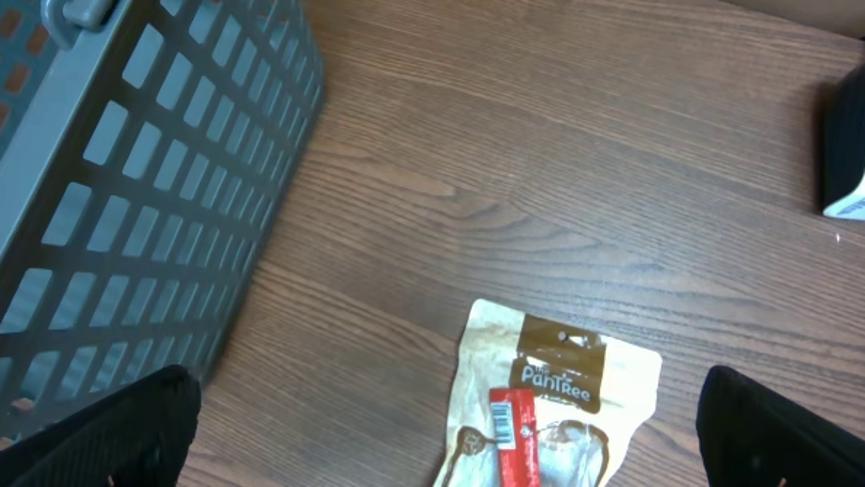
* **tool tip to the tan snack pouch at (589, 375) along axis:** 20.8 centimeters.
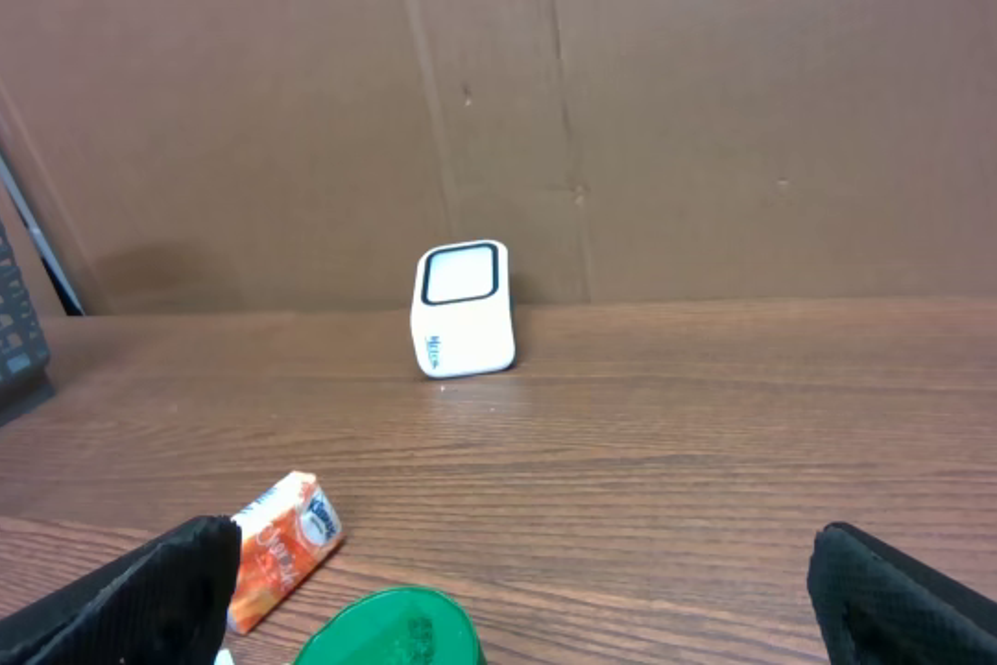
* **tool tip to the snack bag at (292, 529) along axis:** 18.7 centimeters.
